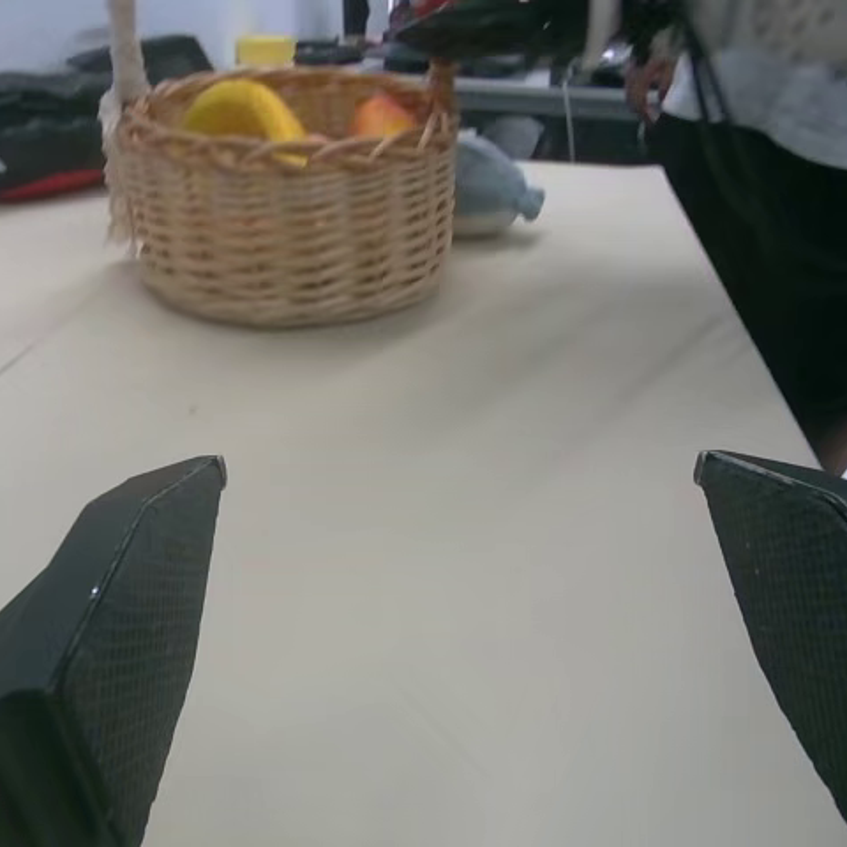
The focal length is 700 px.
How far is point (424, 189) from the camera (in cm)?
37.6
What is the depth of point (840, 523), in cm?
7.1
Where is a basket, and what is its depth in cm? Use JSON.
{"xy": [254, 233], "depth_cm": 35.8}
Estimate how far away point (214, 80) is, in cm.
46.1
